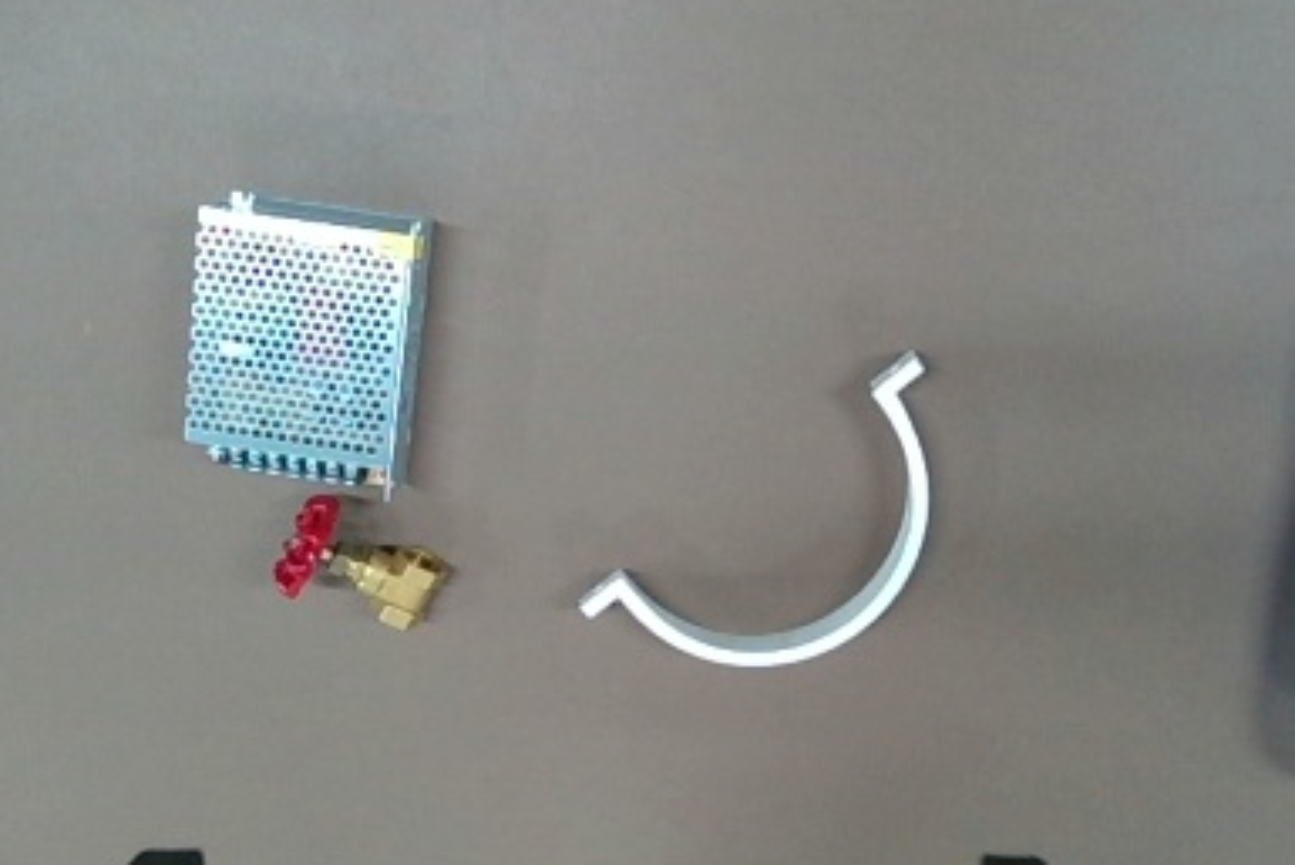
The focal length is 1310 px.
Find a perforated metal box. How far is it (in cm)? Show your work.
Pixel: (307, 294)
Edge pixels: (287, 471), (318, 207)
Size in pixels = √((318 - 287)² + (471 - 207)²) = 266 px
Physical size ≈ 12.3 cm
Distance = focal length · physical size / size in pixels = 1310 · 12.3 / 266 = 60.6 cm
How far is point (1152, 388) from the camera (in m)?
0.616
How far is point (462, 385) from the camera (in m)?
0.631
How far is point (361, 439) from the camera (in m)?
0.601
